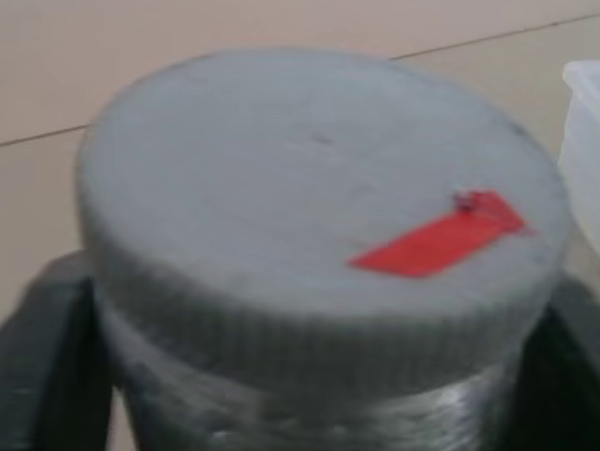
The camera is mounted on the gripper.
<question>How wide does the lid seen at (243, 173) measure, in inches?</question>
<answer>About 1.7 inches.</answer>
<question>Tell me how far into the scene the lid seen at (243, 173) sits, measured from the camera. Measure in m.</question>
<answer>Roughly 0.063 metres.</answer>
